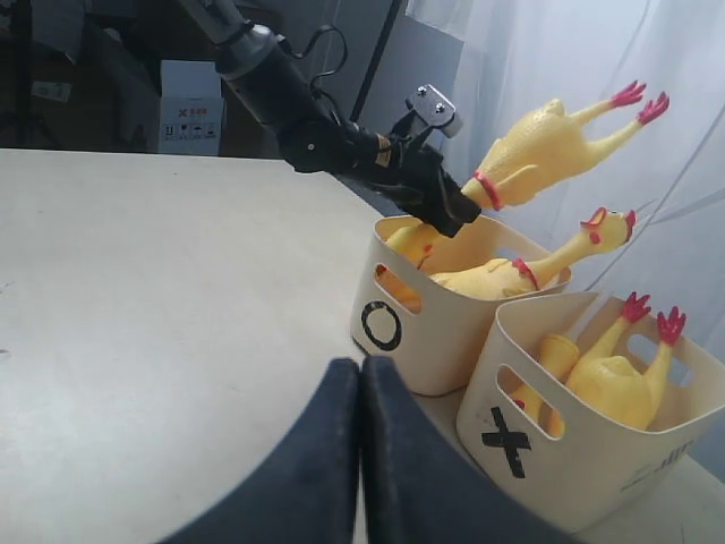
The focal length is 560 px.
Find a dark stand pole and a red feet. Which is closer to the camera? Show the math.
Dark stand pole: pixel (24, 119), depth ≈ 173.6 cm
Red feet: pixel (671, 325), depth ≈ 62.3 cm
Comparison: 62.3 < 173.6
Closer to the camera: red feet
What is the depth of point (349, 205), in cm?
105.2
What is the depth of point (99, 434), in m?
0.465
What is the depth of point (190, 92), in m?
1.706
